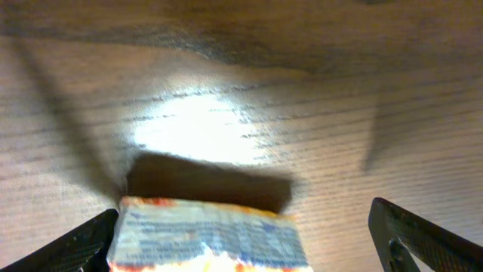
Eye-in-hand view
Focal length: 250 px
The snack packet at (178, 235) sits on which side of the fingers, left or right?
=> left
